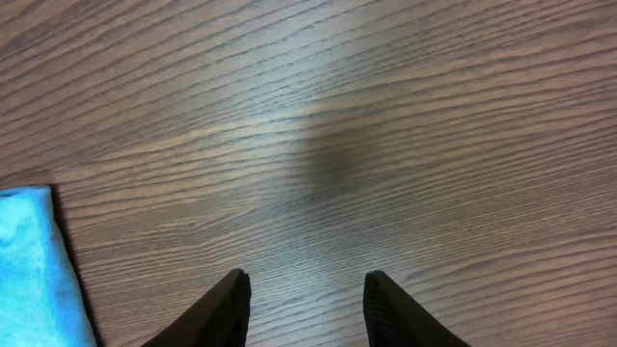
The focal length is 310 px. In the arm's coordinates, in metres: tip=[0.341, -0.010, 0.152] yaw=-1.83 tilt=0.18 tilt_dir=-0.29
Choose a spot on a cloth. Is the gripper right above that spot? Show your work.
Cloth: pixel (43, 317)
Where the gripper would land: (305, 166)
Gap right in the picture ≈ -0.224 m
Gap up in the picture ≈ -0.131 m
Picture right, in the arm's axes = (cos(yaw), sin(yaw)) = (cos(-1.83), sin(-1.83)) = (-0.256, -0.967)
Picture up, in the arm's axes = (-sin(yaw), cos(yaw)) = (0.967, -0.256)
Move = gap right × picture right + gap up × picture up = -0.224 × (-0.256, -0.967) + (-0.131) × (0.967, -0.256) = (-0.069, 0.250) m
Goal = tip + move = (0.341, -0.010) + (-0.069, 0.250) = (0.272, 0.240) m
Length of the move = √((-0.069)² + 0.250²) = 0.259 m
Lined up (within 0.02 m)? 0.259 ≥ 0.02, so no
